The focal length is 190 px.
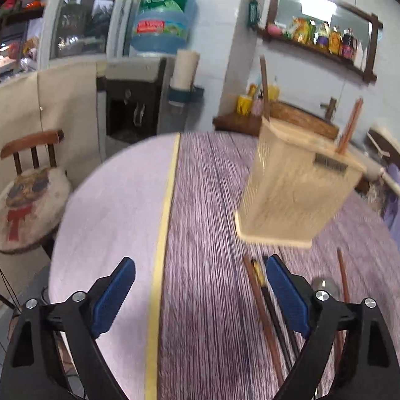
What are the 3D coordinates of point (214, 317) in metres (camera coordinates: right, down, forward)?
(0.014, 0.119, 0.164)

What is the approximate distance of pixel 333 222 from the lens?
1.051 ft

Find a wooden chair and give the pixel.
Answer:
(28,191)

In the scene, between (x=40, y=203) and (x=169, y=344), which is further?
(x=40, y=203)

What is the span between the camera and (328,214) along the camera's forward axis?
21.5 centimetres

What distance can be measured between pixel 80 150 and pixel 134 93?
14.74 inches

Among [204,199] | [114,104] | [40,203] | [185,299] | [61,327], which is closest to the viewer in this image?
[61,327]

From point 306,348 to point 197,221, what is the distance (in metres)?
0.232

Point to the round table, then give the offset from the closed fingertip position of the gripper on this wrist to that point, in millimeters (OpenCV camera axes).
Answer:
(114, 215), offset (-121, -18, 119)

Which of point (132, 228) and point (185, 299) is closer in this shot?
point (185, 299)

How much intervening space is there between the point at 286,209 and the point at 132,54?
992 millimetres

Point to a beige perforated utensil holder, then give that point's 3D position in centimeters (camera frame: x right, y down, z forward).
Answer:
(296, 191), at (10.8, -1.1, 19.3)

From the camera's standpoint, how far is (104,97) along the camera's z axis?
726mm

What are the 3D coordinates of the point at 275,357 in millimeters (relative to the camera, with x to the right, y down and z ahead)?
(77, 159, 129)

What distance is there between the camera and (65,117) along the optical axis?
0.597 m

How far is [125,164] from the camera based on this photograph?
1.170 feet

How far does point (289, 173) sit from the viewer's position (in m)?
0.180

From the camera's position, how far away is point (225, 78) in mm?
730

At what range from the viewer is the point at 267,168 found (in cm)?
18.5

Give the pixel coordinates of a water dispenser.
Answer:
(136, 98)

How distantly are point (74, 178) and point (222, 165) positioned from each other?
0.764 metres
